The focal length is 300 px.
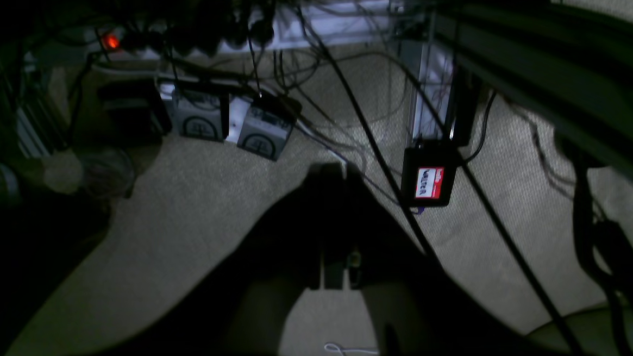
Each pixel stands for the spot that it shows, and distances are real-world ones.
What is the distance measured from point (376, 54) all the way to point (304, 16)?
0.485 feet

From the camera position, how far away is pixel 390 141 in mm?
593

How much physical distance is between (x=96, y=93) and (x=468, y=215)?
801mm

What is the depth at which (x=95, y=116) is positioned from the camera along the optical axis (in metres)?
0.583

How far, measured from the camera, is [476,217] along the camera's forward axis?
669 mm

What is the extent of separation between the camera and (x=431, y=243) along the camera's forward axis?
28.42 inches

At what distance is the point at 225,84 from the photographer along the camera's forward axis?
1.821 feet

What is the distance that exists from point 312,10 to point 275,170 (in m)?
0.310

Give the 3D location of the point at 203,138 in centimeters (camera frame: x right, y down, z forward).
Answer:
(-21.7, -7.5, 58.3)

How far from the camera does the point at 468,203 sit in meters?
0.653

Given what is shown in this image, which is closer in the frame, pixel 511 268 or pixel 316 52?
pixel 316 52

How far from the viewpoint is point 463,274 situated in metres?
0.767

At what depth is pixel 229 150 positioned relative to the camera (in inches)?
24.17

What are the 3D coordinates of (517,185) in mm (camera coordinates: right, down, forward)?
(437, 16, 619)

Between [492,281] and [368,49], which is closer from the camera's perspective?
[368,49]

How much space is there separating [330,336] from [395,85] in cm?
67.8

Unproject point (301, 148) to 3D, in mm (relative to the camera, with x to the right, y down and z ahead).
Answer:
(-28, -60, 598)

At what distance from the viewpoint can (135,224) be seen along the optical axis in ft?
2.398

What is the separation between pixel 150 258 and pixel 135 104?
428 millimetres

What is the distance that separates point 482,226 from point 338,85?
47.6cm
